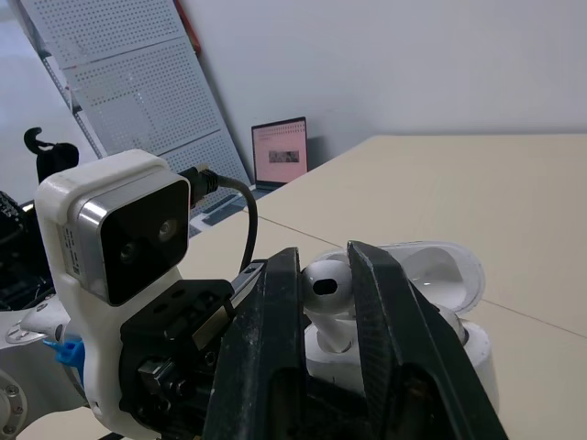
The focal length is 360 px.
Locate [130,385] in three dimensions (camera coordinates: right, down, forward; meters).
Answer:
(-0.058, 0.059, 0.127)

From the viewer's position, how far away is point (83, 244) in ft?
0.357

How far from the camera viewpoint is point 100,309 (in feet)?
0.408

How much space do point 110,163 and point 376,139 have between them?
2.540 ft

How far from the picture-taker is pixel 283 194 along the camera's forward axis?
28.60 inches

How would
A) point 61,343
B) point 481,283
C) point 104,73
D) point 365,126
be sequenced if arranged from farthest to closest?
point 104,73 → point 365,126 → point 61,343 → point 481,283

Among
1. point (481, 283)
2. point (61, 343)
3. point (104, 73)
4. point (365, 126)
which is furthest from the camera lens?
point (104, 73)

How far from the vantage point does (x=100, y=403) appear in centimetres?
12.7

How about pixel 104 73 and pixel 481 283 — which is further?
pixel 104 73

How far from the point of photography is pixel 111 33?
3.895ft

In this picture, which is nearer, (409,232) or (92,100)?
(409,232)

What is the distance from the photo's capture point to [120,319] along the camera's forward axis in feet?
0.426

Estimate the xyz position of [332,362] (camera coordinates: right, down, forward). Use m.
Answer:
(0.012, 0.046, 0.115)

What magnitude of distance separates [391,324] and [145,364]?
0.309 ft

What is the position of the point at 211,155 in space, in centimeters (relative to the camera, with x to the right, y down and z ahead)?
(-32.4, -25.7, 140.3)

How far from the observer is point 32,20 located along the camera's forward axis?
110.2cm

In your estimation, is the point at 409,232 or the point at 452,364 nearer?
the point at 452,364

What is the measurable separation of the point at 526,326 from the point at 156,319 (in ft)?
0.901

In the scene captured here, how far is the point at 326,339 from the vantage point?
0.387 feet

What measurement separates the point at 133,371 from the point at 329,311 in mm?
79

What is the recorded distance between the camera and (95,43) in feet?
3.868

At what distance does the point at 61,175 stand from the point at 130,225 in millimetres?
26
